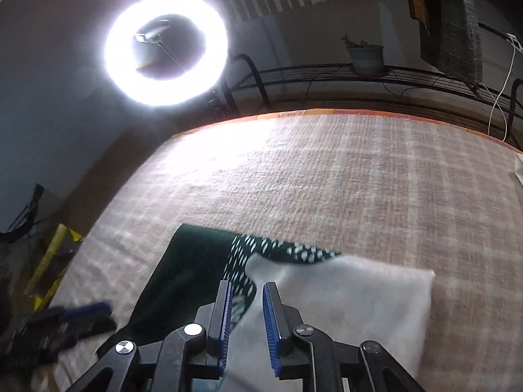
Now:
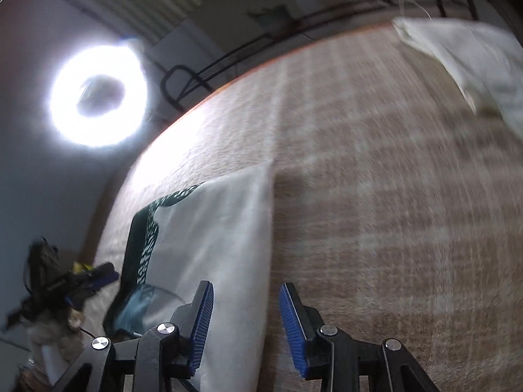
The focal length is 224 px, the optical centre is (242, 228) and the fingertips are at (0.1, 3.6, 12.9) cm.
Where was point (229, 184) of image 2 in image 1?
[386, 283]
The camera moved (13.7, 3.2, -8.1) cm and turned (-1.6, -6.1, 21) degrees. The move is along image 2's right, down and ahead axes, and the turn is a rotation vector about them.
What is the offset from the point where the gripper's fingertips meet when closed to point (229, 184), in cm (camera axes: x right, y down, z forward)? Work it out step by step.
In image 1: (386, 283)
Lens distortion: too large to triangulate
Depth by eye ≈ 20.0 cm
Right of the camera ≈ -1.2 cm
Down from the camera ≈ -4.1 cm
From the fingertips = (right, down, depth) - fingertips = (-1.2, -4.1, 20.0) - (0.1, 3.6, 12.9) = (-1.3, -7.7, 7.1) cm
Is that point where the fingertips would close? no
